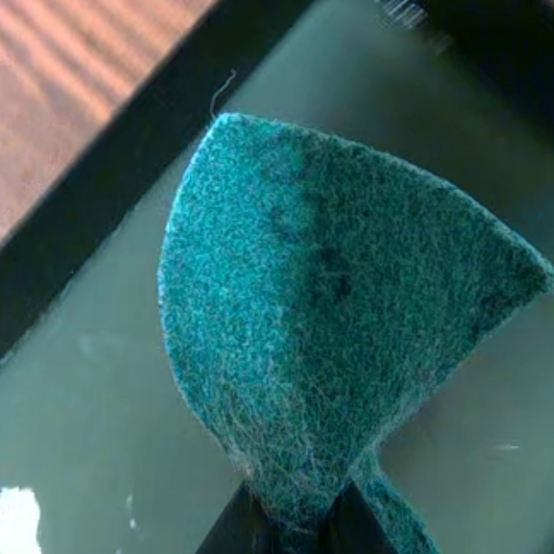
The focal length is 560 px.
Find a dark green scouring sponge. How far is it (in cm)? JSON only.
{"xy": [344, 272], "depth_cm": 8.2}
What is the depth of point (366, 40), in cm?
17.9
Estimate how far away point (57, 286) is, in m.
0.16
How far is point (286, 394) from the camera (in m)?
0.08
